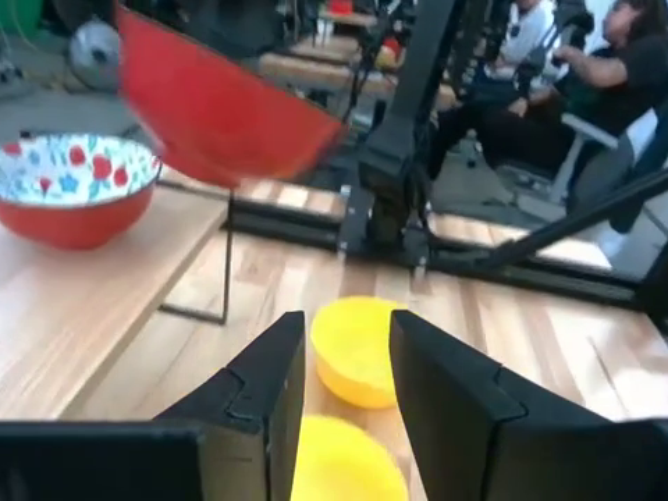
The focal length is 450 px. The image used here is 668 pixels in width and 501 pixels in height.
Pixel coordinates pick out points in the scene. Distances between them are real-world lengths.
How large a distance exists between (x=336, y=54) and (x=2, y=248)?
196.4 centimetres

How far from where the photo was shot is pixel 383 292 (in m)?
0.573

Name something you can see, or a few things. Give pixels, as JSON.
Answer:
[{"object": "yellow bowl", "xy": [348, 365]}]

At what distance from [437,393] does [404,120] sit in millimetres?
498

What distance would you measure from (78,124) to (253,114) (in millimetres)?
3499

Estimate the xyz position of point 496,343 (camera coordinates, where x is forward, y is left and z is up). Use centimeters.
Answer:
(52.2, -18.4, -10.6)

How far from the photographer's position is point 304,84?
1.852 m

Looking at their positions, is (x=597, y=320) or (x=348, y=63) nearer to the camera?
(x=597, y=320)

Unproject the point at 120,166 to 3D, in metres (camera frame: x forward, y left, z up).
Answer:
(0.337, 0.164, 0.065)

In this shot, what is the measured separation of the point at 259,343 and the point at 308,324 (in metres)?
0.422

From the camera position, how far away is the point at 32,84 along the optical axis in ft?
11.935

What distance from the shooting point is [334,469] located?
0.348 m

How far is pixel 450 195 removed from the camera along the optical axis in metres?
2.716

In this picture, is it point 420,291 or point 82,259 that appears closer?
point 82,259

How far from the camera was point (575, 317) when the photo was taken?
585 millimetres

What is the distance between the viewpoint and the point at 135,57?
17.2 cm

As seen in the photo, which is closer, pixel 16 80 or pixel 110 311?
pixel 110 311

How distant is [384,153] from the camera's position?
21.70 inches
